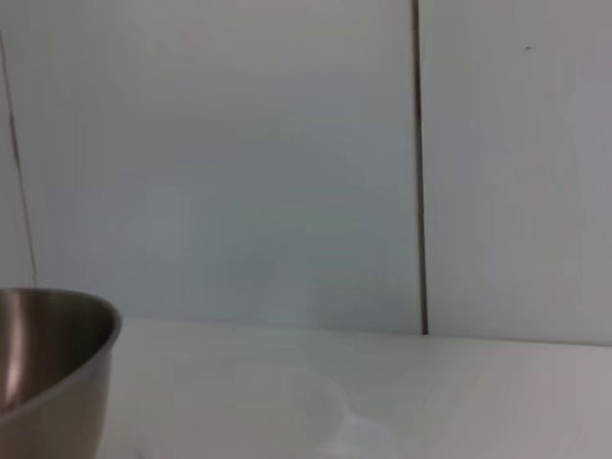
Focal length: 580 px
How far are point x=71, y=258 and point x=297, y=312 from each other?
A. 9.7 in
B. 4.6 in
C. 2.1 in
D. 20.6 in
A
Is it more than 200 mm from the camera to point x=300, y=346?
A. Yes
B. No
A
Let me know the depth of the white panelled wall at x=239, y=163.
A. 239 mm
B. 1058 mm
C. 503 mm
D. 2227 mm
C
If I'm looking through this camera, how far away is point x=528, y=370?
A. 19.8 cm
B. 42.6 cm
B
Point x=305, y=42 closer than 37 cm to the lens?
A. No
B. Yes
A
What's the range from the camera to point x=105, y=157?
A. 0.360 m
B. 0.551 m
B
